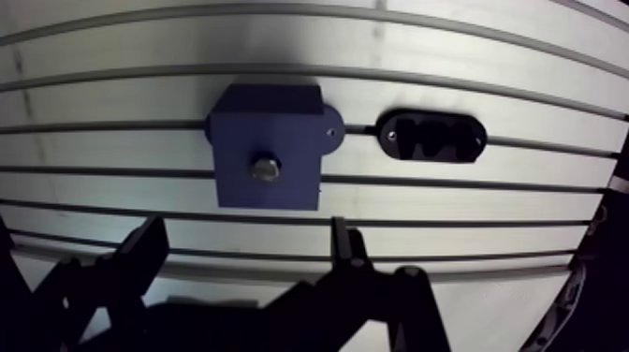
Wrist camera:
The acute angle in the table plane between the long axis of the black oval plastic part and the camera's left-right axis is 2°.
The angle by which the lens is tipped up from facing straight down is 30°.
